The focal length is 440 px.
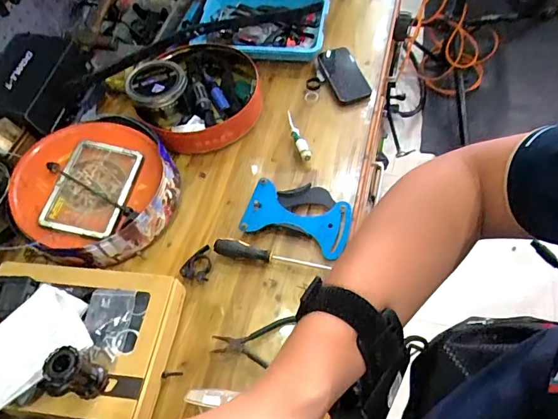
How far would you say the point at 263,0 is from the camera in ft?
3.68

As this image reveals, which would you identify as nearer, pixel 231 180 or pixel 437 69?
pixel 231 180

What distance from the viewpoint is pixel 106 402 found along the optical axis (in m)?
0.62

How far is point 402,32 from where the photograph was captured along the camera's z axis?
1259mm

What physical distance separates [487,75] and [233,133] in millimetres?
2099

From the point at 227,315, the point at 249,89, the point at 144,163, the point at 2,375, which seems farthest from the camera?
the point at 249,89

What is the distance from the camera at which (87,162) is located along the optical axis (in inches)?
33.24

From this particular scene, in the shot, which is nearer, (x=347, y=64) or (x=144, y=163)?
(x=144, y=163)

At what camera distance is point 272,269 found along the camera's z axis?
2.556 feet

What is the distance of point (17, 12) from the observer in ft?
3.15

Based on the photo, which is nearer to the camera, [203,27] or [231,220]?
[231,220]

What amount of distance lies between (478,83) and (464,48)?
23.4 centimetres

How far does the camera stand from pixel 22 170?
81.4 cm

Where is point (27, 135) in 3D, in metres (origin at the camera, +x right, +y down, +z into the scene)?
(-0.501, -0.147, 0.894)

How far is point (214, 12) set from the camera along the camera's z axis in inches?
44.98

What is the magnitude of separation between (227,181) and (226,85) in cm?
25.3

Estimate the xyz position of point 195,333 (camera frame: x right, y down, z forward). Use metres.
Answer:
(-0.142, 0.210, 0.747)

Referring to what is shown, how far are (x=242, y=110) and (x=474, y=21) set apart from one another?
2.08m

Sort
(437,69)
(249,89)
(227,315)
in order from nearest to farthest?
(227,315), (249,89), (437,69)

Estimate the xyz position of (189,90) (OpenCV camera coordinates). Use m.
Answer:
(-0.196, -0.261, 0.967)

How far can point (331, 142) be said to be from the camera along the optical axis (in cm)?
94.4

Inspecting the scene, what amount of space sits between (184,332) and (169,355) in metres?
0.05

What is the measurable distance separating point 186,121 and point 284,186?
0.28m
